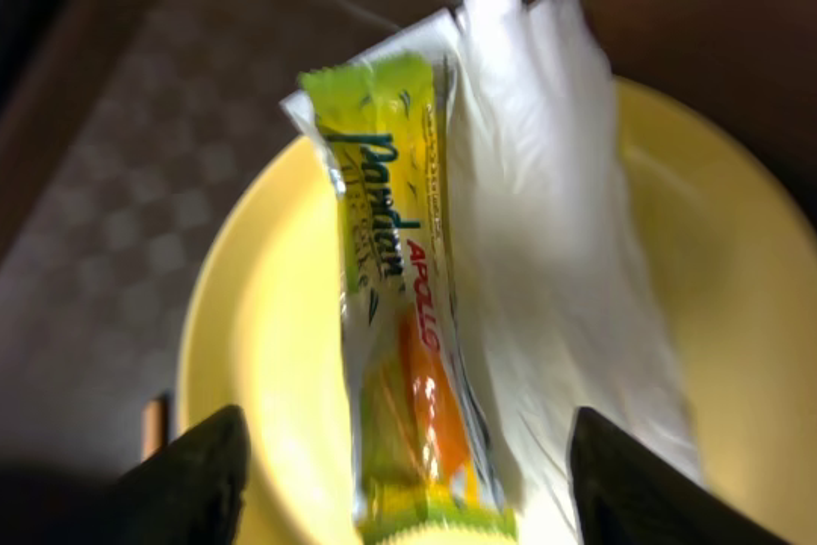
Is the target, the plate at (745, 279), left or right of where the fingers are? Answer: Right
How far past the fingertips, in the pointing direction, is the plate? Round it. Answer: 6cm
